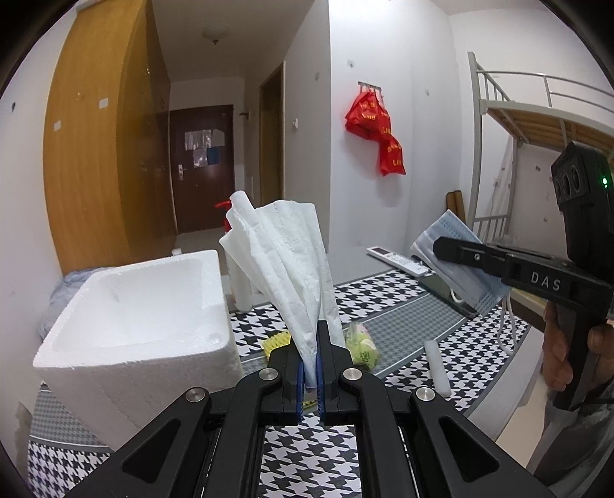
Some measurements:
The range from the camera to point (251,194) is 10.6 feet.
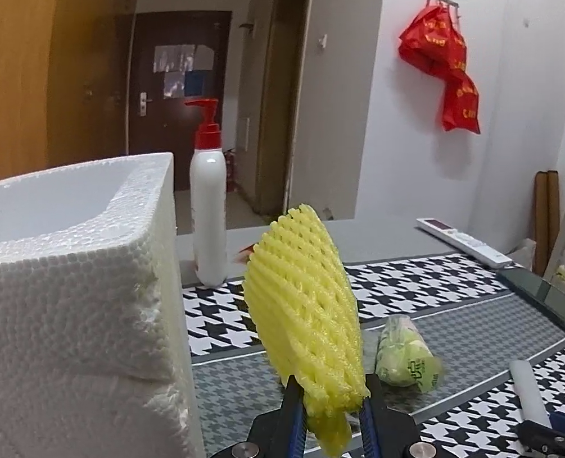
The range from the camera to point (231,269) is 1.4 feet.
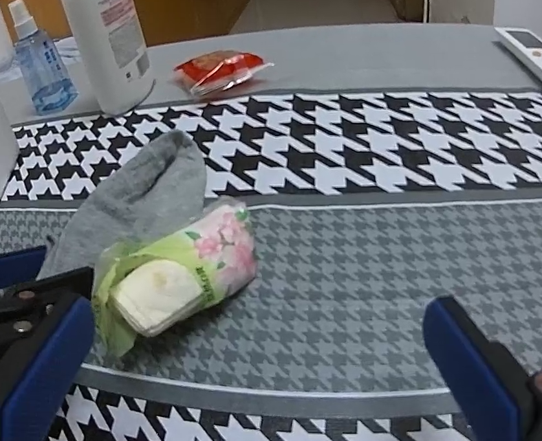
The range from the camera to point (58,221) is 0.8 feet.
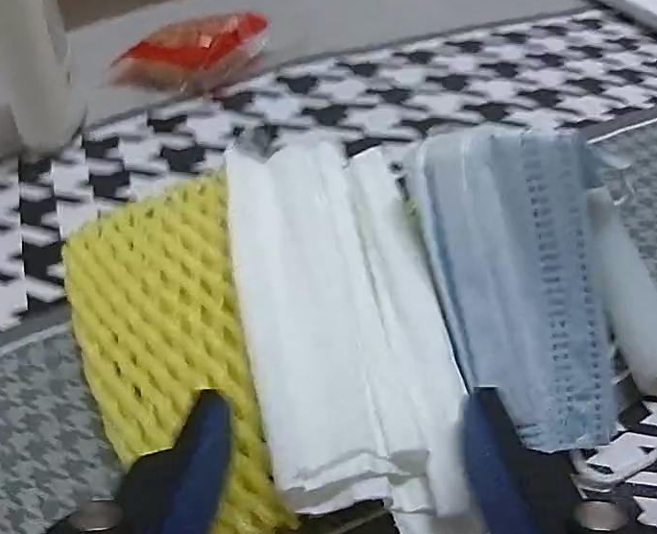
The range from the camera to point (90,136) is 0.9 feet.
